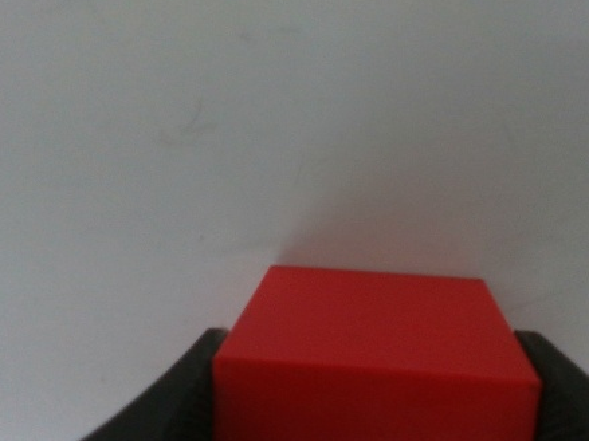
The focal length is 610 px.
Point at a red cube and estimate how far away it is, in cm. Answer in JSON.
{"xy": [373, 362], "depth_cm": 9.9}
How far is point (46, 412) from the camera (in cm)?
16.3
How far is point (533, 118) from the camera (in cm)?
13.9
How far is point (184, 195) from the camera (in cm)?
14.7
